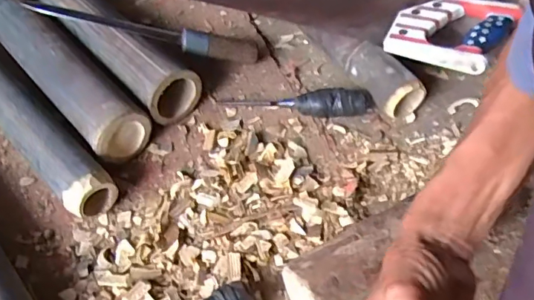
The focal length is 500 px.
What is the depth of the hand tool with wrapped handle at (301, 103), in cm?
66.5
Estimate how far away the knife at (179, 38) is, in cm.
70.3
